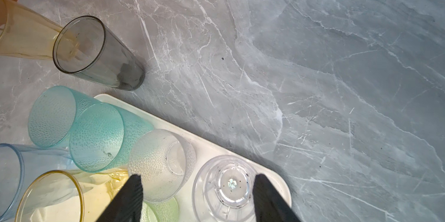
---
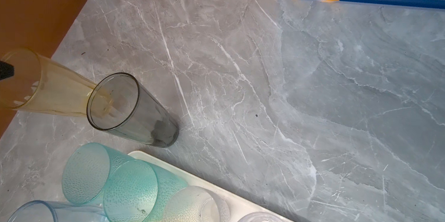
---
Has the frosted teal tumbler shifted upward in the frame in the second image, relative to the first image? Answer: No
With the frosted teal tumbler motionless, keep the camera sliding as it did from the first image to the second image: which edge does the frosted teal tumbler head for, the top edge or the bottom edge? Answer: The bottom edge
